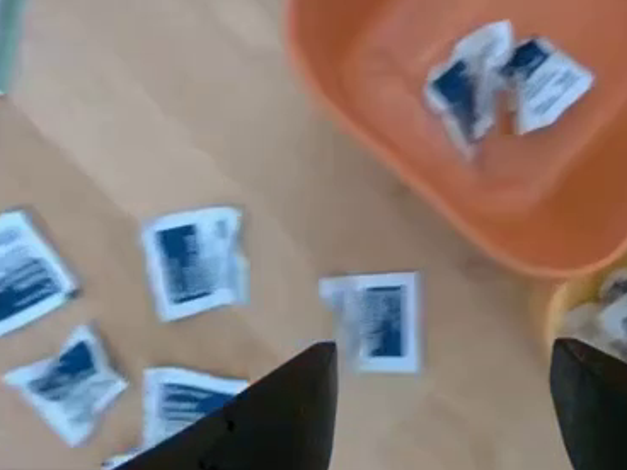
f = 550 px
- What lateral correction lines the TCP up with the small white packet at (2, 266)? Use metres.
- 0.191 m left to line up with the small white packet at (2, 266).
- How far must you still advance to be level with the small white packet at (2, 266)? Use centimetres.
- 14.2 cm forward.
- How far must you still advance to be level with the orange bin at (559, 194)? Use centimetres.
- Looks like 15.3 cm.
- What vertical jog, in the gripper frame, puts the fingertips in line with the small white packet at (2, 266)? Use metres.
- In the gripper's own frame, the vertical correction needed to align with the small white packet at (2, 266) is 0.033 m down.
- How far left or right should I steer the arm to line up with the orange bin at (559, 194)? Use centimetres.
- 6.7 cm right.
